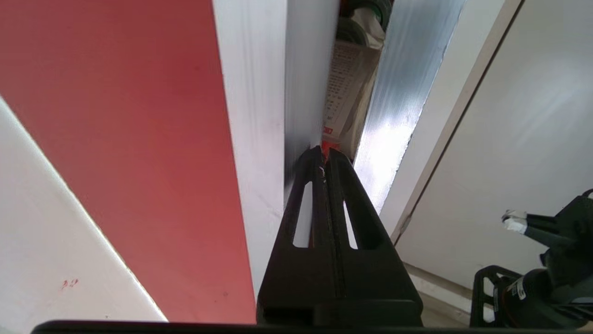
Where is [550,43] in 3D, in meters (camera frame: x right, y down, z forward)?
(0.539, -0.270, 0.638)

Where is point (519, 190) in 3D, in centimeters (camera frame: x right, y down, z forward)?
(65.6, 5.9, 88.5)

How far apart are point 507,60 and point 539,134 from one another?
22.4cm

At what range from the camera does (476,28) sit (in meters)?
0.651

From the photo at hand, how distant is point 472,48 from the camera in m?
0.681

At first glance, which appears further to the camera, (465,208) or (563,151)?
(465,208)

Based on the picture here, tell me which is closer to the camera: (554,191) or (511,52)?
(511,52)

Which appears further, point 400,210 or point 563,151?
point 400,210

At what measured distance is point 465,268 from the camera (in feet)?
3.959

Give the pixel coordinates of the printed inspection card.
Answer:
(343,83)

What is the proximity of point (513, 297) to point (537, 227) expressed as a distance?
0.187 metres

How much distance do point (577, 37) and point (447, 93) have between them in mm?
254

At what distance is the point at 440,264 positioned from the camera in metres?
1.241

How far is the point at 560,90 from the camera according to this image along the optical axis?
0.685m

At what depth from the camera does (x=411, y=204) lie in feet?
3.585

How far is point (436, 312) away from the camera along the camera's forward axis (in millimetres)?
1420

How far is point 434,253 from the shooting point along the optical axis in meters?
1.216

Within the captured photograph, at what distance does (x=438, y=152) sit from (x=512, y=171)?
8.08 inches
